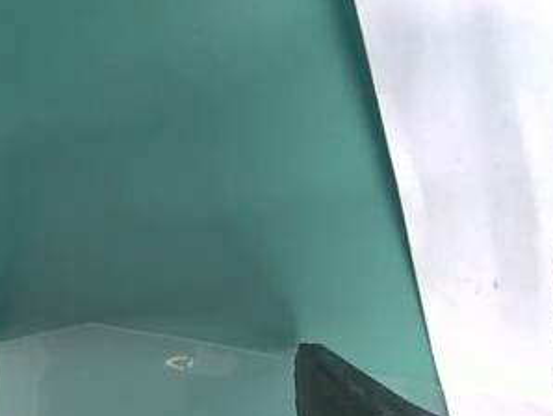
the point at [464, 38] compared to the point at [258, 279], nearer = point at [464, 38]
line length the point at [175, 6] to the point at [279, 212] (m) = 0.044
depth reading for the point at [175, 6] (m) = 0.108
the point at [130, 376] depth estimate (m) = 0.159
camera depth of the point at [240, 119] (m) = 0.122
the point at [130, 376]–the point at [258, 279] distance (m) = 0.039
